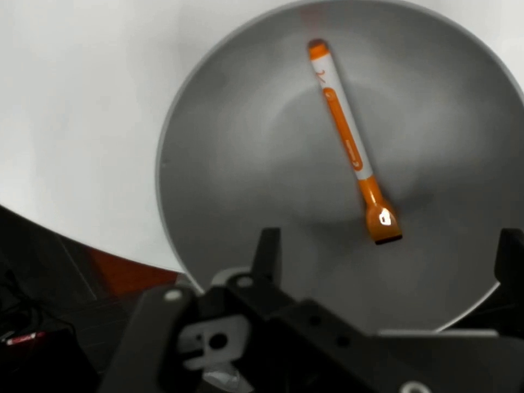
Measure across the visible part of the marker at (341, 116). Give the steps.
Real size ≈ 11.2 cm
Opposite edges: (313, 40), (388, 241)
Size in pixels = √((388 − 313)² + (241 − 40)²) = 215 px
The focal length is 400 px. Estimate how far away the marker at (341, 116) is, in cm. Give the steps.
Distance from the camera = focal length × real size ÷ size in pixels = 400 × 11.2 ÷ 215 = 20.8 cm
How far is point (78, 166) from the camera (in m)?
0.237
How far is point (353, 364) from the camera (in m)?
0.076
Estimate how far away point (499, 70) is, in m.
0.165
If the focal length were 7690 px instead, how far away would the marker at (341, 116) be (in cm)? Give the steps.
Distance from the camera = focal length × real size ÷ size in pixels = 7690 × 11.2 ÷ 215 = 400.6 cm
